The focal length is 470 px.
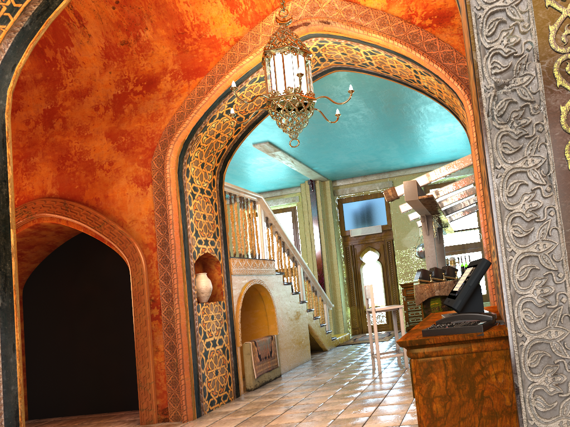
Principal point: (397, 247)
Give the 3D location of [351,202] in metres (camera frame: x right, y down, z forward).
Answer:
(-1.40, -1.29, 13.64)

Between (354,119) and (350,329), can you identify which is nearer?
(354,119)

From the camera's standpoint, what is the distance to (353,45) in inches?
227

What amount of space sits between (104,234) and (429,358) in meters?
5.40

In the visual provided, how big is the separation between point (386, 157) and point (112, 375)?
745cm

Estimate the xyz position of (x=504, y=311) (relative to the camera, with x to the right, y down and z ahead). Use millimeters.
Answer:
(461, 280, 2064)

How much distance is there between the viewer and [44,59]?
5999 millimetres

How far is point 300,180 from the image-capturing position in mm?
13066

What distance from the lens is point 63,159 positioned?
606 cm

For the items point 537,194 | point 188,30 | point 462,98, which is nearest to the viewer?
point 537,194

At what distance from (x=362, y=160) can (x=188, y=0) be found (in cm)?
647

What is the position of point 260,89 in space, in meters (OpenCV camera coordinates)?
(-1.85, -2.08, 6.22)

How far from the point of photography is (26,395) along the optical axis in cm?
686

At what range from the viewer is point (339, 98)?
25.6 ft

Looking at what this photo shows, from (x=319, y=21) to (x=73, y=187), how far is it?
371 cm

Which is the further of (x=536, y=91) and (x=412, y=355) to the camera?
(x=412, y=355)

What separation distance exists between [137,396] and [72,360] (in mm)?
1160

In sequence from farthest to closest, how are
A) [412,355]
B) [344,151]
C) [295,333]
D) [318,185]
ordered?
[318,185] → [344,151] → [295,333] → [412,355]

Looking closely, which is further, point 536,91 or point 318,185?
point 318,185

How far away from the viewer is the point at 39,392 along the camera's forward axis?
6843 millimetres

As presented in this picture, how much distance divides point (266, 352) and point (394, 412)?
3.39 m

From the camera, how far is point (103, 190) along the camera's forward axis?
5928 mm

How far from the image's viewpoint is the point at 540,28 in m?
1.97
